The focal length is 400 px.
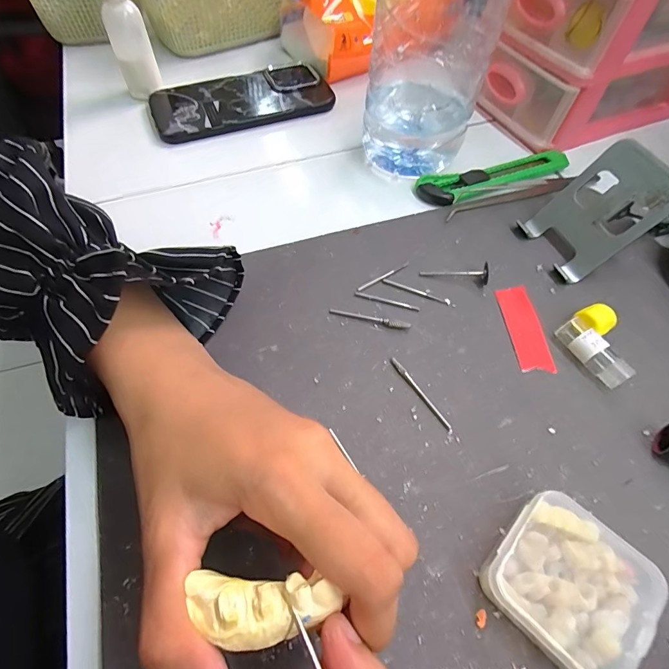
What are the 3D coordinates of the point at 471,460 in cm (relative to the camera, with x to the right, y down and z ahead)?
(7.1, 6.5, 21.3)

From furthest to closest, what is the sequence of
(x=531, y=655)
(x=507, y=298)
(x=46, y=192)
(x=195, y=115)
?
(x=195, y=115) > (x=507, y=298) > (x=46, y=192) > (x=531, y=655)

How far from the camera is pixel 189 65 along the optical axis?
0.420 m

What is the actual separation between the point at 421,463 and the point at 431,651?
7.6 centimetres

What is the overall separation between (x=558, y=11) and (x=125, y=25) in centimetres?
34.6

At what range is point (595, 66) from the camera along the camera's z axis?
0.977 ft

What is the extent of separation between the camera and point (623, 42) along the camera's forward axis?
0.944ft

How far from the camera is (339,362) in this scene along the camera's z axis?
239 millimetres

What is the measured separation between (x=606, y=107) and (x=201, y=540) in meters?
0.487

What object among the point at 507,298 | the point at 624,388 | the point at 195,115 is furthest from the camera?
the point at 195,115

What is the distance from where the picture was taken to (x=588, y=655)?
166 millimetres

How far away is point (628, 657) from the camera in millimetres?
160

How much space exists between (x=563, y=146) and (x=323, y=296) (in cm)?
26.8

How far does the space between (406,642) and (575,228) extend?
0.876ft

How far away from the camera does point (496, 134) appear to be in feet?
1.253

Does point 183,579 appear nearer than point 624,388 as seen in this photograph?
Yes

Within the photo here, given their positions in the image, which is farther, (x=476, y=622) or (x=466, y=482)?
(x=466, y=482)

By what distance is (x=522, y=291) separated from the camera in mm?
271

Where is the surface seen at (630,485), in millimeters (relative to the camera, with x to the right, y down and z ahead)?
(149, 76, 211)

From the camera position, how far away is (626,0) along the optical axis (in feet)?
0.870

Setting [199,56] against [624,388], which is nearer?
[624,388]

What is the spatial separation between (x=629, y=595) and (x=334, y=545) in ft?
0.473

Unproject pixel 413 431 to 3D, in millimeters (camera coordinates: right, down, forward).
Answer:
(42, 52, 220)
